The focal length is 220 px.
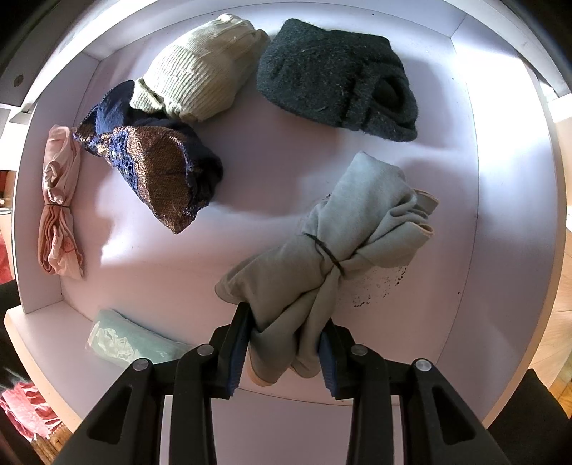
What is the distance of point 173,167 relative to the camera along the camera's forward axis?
93mm

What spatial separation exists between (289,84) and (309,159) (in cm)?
4.7

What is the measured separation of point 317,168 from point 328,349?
0.091 m

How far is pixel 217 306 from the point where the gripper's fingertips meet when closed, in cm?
4.6

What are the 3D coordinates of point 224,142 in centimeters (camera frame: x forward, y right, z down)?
(12.1, -3.6, -6.0)

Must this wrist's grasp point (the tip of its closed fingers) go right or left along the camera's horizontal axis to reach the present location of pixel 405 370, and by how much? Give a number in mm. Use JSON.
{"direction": "right", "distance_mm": 45}

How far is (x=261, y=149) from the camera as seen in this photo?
0.118 meters

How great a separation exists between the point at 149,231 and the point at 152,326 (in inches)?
3.19

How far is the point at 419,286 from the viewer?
11.0 cm

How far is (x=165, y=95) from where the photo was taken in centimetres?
8.7

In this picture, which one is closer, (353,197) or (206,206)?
(353,197)

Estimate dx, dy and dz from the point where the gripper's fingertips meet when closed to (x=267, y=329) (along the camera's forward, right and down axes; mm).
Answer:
(-32, -9, 6)

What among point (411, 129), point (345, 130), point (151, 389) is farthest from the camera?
point (345, 130)

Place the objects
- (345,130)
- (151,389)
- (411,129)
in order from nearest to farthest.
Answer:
1. (151,389)
2. (411,129)
3. (345,130)

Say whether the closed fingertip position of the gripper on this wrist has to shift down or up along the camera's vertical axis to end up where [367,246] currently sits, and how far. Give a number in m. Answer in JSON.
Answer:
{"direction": "up", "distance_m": 0.034}

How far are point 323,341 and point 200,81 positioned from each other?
0.140 meters

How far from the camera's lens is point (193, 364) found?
2.50 inches

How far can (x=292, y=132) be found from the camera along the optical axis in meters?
0.115

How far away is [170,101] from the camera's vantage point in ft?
0.295

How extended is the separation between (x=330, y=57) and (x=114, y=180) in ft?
0.604

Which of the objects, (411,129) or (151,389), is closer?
(151,389)

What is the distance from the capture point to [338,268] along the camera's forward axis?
9.8 cm

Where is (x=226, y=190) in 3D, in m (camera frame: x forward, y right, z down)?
(0.125, -0.034, -0.029)

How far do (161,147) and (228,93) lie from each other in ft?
0.160

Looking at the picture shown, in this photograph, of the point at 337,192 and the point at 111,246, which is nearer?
the point at 337,192

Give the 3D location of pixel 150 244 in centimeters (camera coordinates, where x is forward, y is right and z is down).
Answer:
(14.0, -9.8, 0.3)

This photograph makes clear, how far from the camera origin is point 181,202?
101 mm
